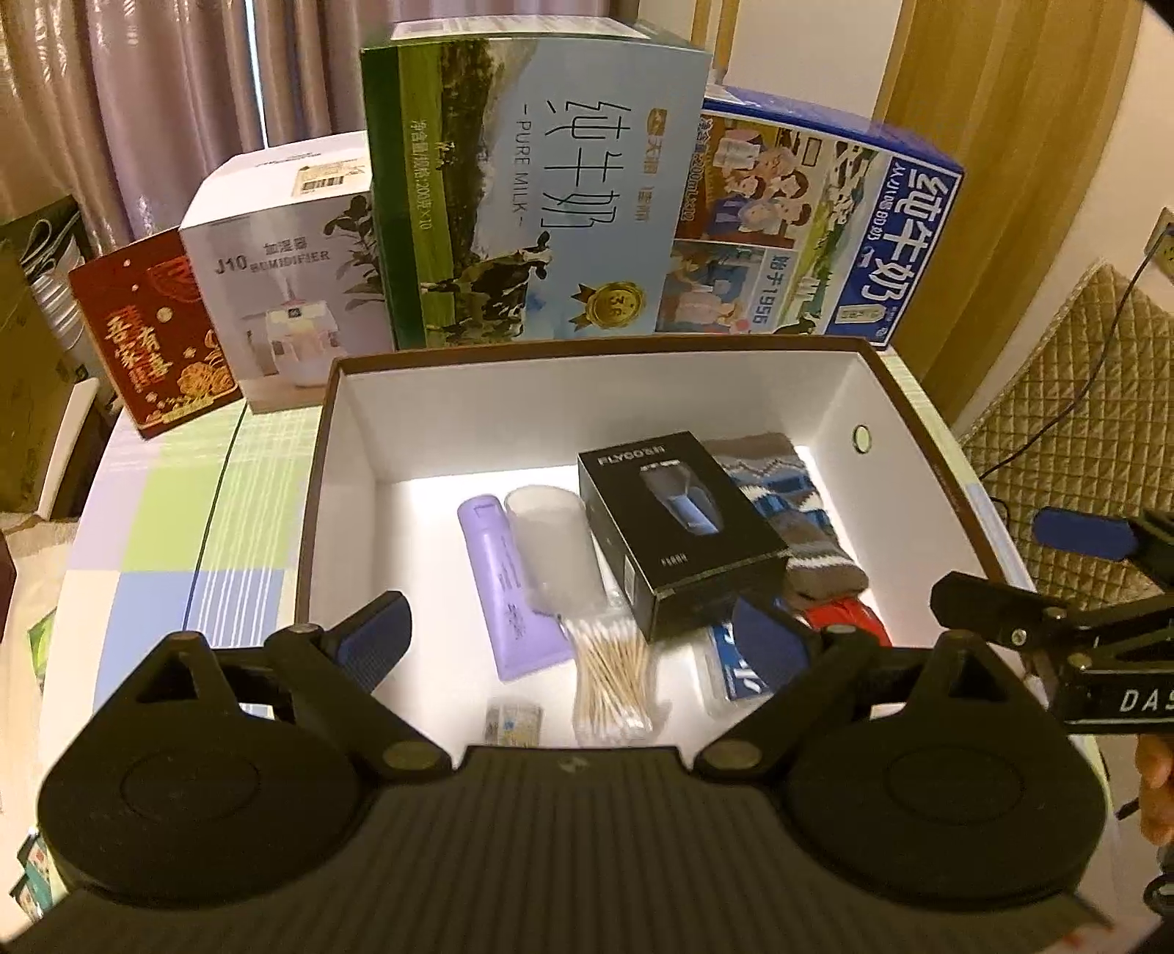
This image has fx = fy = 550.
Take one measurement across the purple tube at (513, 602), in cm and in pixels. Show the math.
Physical size: about 11.0 cm
Edges: (476, 497), (538, 669)
Apparent size = sqrt((538 - 476)^2 + (669 - 497)^2) = 183 px
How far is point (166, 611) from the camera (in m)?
0.29
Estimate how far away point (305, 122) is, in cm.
93.2
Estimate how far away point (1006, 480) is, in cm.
70.7
